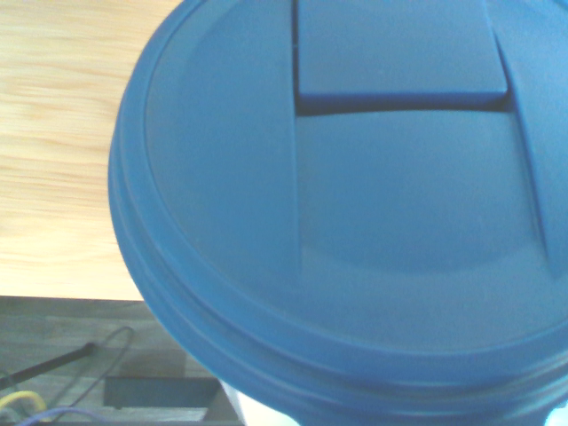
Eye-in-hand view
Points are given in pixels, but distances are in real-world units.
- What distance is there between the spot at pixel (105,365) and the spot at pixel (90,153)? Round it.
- About 72 cm apart.
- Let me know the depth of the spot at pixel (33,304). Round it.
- 97 cm.
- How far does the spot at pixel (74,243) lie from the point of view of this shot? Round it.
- The depth is 34 cm.
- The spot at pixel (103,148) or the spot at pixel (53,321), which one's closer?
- Looks like the spot at pixel (103,148).
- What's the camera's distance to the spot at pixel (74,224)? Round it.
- The depth is 34 cm.
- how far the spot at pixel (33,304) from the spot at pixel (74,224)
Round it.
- Just about 72 cm.
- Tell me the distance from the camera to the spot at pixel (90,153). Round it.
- The depth is 34 cm.
